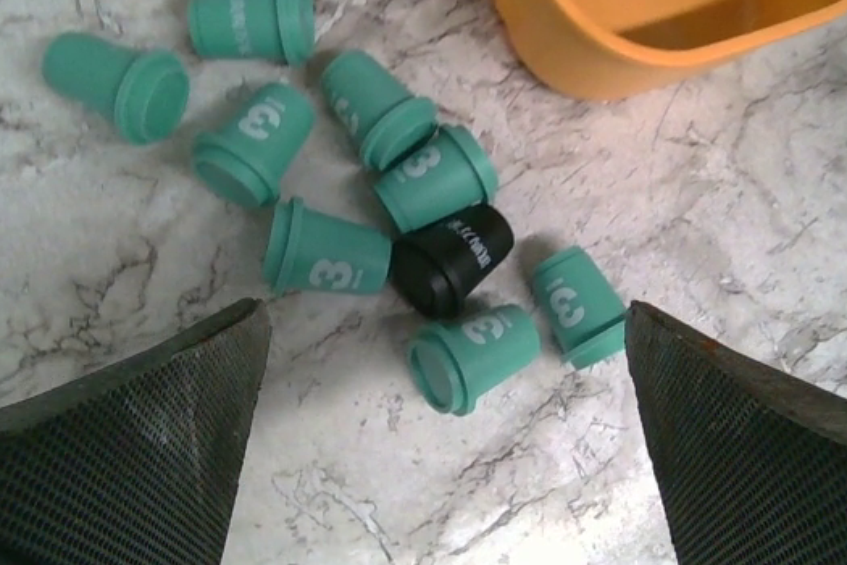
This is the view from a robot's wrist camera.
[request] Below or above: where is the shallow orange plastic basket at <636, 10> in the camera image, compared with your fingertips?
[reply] above
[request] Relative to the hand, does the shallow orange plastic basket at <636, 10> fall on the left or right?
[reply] right
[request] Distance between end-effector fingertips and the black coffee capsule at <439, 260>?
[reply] ~3 inches
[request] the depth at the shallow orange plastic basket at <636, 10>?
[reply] ~12 inches
